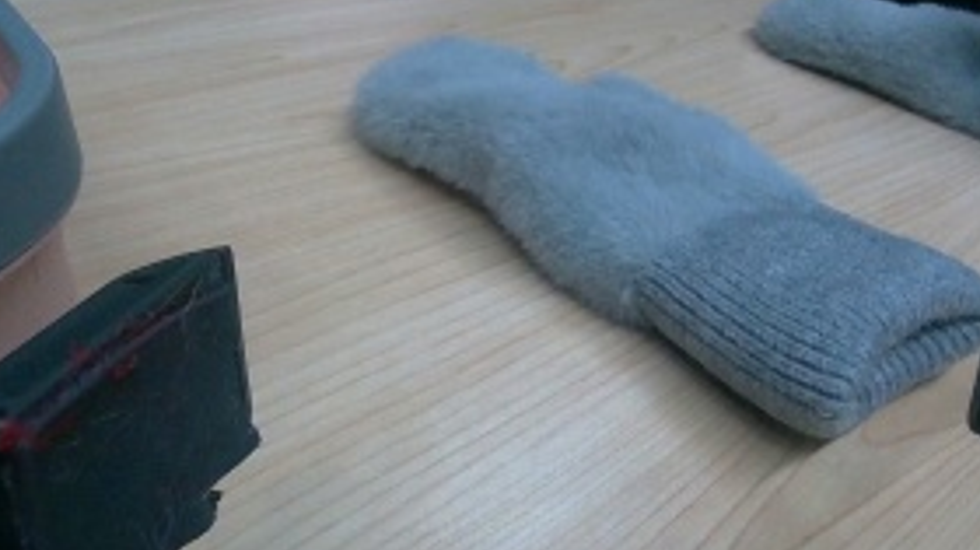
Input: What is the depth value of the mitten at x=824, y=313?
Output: 182 millimeters.
